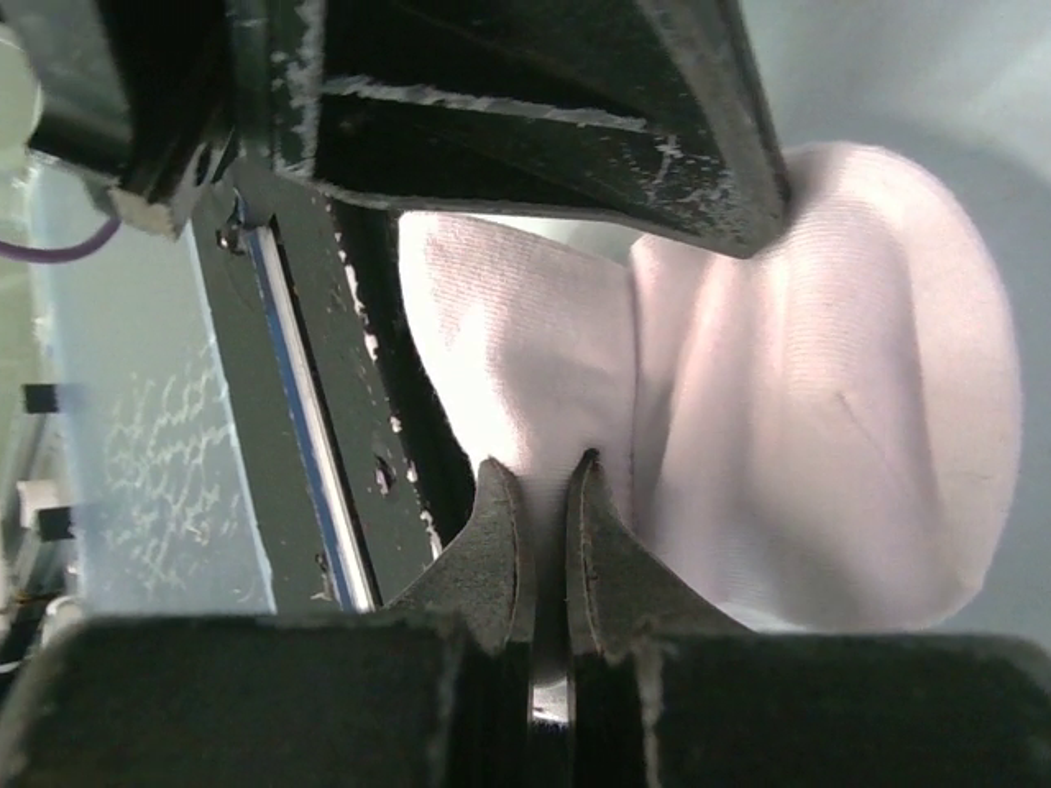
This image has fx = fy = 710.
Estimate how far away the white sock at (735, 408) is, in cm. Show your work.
Real size ≈ 9.2 cm
Edges: (469, 453), (1018, 361)
Apparent size = √((1018 - 469)² + (453 - 361)²) = 557 px
Depth = focal length · real size / apparent size = 710 · 9.2 / 557 = 11.7 cm
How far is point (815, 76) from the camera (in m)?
0.129
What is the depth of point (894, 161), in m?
0.112
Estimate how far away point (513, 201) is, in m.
0.116
